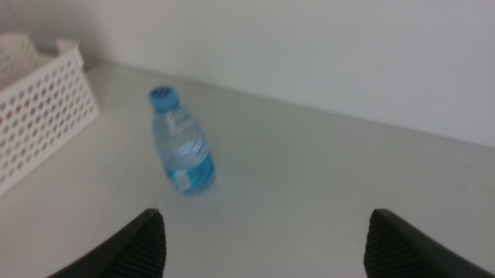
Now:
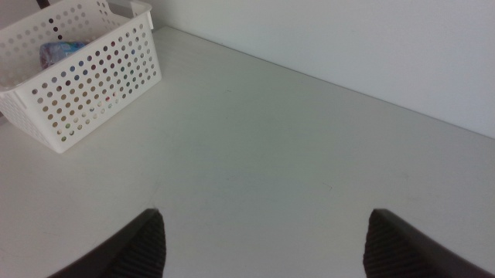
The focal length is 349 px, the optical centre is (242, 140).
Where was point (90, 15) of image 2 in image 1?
[14, 58]
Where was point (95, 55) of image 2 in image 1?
[19, 96]
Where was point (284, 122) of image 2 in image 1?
[230, 142]
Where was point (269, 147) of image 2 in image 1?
[217, 169]
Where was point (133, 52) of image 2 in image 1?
[63, 89]
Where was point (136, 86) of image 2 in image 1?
[72, 124]
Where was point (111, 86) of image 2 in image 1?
[43, 127]
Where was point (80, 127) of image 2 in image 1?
[11, 173]
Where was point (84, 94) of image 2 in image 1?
[12, 138]
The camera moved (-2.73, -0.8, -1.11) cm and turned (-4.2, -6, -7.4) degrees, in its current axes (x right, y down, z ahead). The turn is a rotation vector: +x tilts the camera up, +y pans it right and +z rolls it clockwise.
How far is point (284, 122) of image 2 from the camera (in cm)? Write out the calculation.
Match in image 1: (230, 142)
Lens distortion: small
With the camera's turn undone = (230, 142) rotated by (4.2, 6, 7.4) degrees = (268, 117)
Shift in x = 268 - 284 = -16 px
Pixels from centre = 268 - 242 = 26 px
Depth = (focal length · move right - pixels from centre · move ahead) / shift = (349 · (-2.73) - 26 · (-1.11)) / (-16) = (-952.77 - (-28.86)) / (-16) = -923.91 / (-16) = 57.7 cm
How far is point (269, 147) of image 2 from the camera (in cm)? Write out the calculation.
Match in image 1: (217, 169)
Lens distortion: small
With the camera's turn undone = (217, 169) rotated by (4.2, 6, 7.4) degrees = (252, 142)
Shift in x = 252 - 269 = -17 px
Pixels from centre = 252 - 242 = 10 px
Depth = (focal length · move right - pixels from centre · move ahead) / shift = (349 · (-2.73) - 10 · (-1.11)) / (-17) = (-952.77 - (-11.1)) / (-17) = -941.67 / (-17) = 55.4 cm
